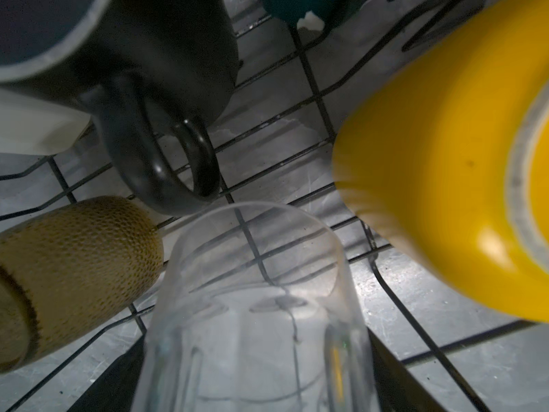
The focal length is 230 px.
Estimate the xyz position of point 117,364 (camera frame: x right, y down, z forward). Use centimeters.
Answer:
(-5.0, 4.7, 7.0)

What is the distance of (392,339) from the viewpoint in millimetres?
193

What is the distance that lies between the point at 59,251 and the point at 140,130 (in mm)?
79

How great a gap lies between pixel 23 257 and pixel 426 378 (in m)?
0.279

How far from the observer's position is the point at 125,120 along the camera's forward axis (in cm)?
6.4

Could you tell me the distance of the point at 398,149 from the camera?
64mm

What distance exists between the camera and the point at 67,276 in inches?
3.84

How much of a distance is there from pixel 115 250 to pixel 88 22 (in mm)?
107

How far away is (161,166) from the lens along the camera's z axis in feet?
0.233

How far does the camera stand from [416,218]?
0.061 m

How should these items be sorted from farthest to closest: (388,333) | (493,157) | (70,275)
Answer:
1. (388,333)
2. (70,275)
3. (493,157)

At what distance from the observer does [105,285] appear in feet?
0.372

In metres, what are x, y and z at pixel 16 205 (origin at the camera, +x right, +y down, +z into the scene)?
(-0.225, 0.000, 0.185)

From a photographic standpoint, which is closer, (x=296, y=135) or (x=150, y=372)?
(x=150, y=372)

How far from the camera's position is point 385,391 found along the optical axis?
0.073 m

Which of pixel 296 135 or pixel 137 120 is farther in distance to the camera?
pixel 296 135

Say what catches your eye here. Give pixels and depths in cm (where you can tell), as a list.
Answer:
- black mug (158,71): 7.2 cm
- clear glass tumbler (257,306)
- olive-brown tumbler (51,272): 9.3 cm

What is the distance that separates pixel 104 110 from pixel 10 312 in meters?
0.089
